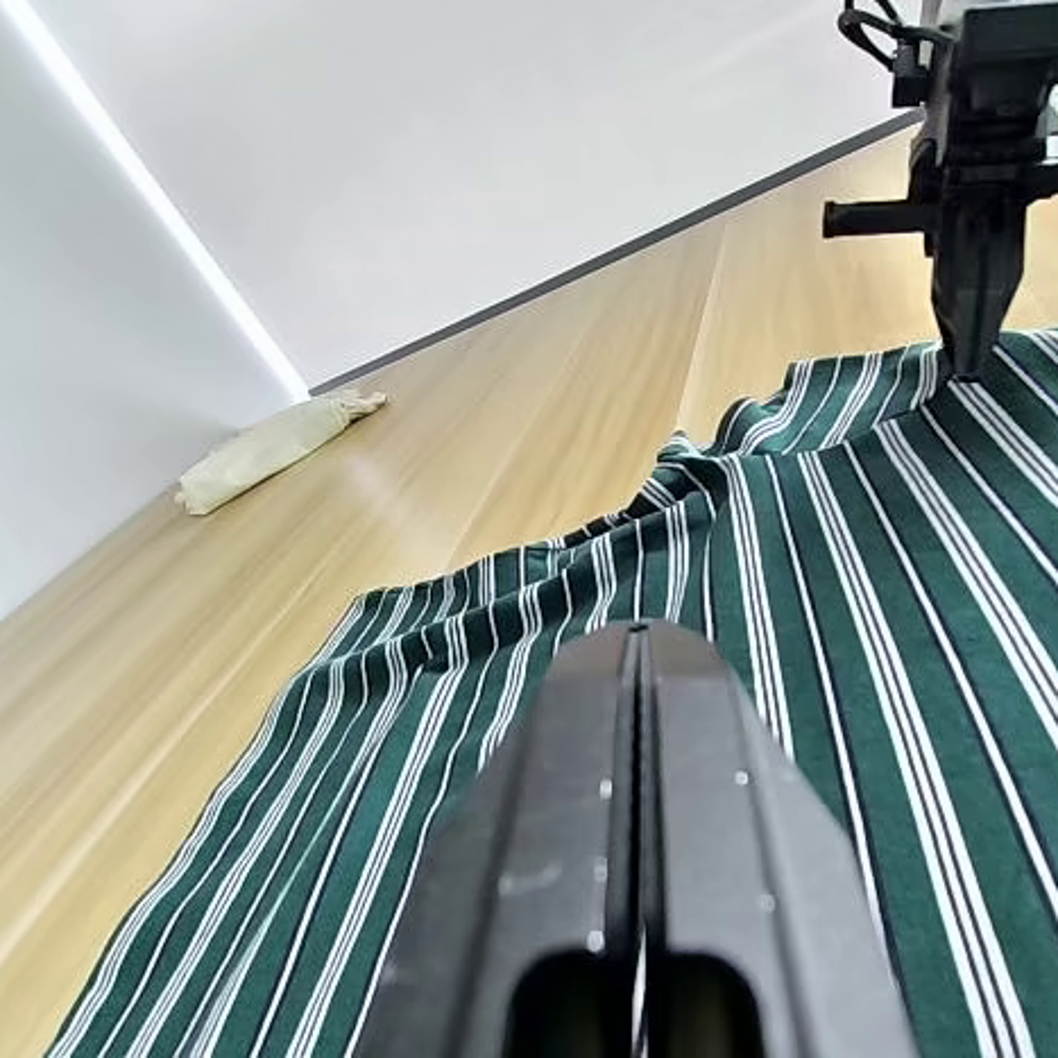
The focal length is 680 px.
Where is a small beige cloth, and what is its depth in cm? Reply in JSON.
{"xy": [302, 429], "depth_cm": 69.2}
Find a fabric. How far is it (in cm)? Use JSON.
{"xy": [1027, 606], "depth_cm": 20.1}
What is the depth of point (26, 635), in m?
0.588
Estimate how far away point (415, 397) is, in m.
0.691
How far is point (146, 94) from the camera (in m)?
0.790
